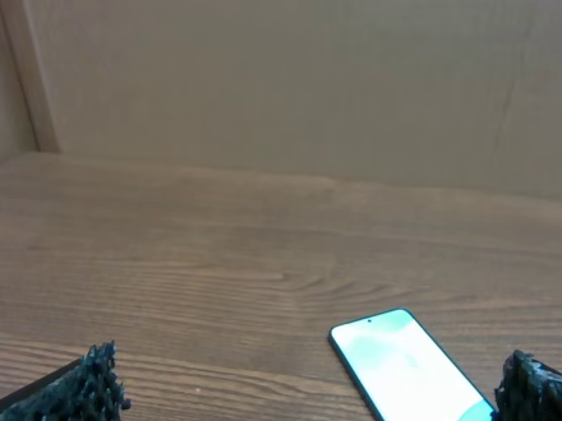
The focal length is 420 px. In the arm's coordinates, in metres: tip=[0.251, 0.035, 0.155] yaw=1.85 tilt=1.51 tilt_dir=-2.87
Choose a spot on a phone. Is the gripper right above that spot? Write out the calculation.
Phone: at (431, 407)
Going straight down, the gripper lands: below the picture
Offset right in the picture ≈ 0.089 m
Offset up in the picture ≈ 0.115 m
Picture right, in the arm's axes = (cos(yaw), sin(yaw)) = (cos(1.85), sin(1.85)) = (-0.276, 0.961)
Picture up, in the arm's axes = (-sin(yaw), cos(yaw)) = (-0.961, -0.276)
Move = offset right * picture right + offset up * picture up = 0.089 * (-0.276, 0.961) + 0.115 * (-0.961, -0.276) = (-0.135, 0.054) m
New position = tip + move = (0.251, 0.035) + (-0.135, 0.054) = (0.116, 0.089) m
Length of the move = sqrt((-0.135)^2 + 0.054^2) = 0.145 m
Lined up (within 0.02 m)? 0.145 >= 0.02, so no
